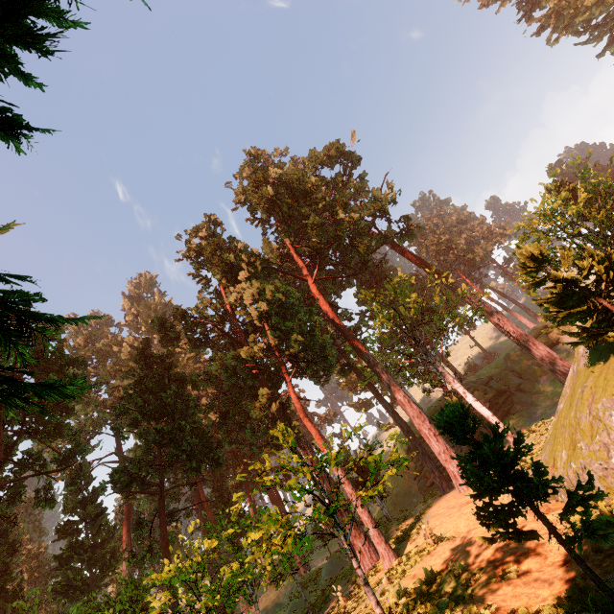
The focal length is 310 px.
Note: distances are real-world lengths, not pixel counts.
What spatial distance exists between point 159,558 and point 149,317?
140ft

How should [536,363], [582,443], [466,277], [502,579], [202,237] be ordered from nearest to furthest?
[502,579], [582,443], [202,237], [536,363], [466,277]

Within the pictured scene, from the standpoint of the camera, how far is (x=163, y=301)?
65.8 meters

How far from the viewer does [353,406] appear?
56.2 m

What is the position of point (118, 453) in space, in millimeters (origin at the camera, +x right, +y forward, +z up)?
(-29916, 48719, -23218)

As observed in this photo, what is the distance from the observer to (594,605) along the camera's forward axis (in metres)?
5.06

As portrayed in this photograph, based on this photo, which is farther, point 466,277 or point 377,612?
point 466,277

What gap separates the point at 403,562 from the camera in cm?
1316

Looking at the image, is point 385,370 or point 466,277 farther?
point 466,277

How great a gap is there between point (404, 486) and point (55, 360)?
38801mm

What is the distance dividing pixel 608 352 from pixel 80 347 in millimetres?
73260

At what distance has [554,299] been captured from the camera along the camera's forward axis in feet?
32.6

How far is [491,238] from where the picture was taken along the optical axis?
61.4 meters

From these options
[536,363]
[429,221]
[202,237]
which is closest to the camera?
[202,237]

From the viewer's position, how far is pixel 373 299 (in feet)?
87.2

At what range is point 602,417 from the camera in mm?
8062

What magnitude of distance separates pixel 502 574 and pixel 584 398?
17.7 ft

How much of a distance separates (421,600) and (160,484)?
748 inches

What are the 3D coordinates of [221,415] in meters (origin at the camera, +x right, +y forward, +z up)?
(-7.30, 26.11, -9.26)

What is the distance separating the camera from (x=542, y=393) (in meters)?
35.2

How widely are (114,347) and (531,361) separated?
6731cm

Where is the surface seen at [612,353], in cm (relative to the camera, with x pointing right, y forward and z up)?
(904, 909, -138)

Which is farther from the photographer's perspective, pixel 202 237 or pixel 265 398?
pixel 202 237
